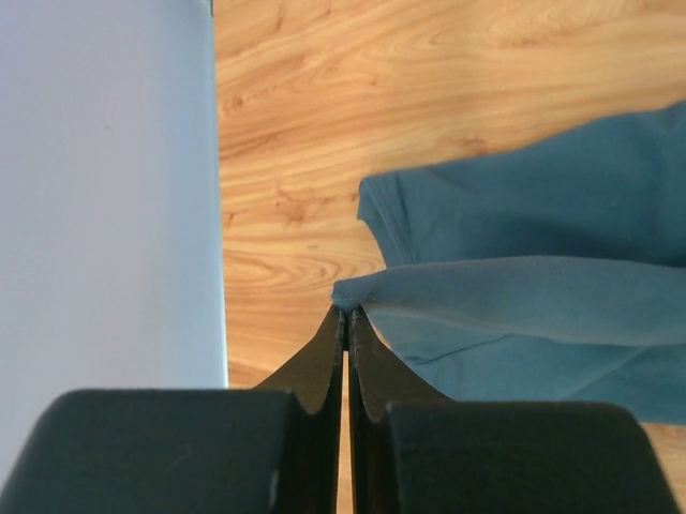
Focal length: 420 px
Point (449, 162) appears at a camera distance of 32 centimeters.
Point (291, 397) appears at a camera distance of 4 centimeters.
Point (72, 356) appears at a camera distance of 39 centimeters.
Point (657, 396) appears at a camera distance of 26 centimeters.
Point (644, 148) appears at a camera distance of 25 centimeters.
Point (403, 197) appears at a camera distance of 33 centimeters.
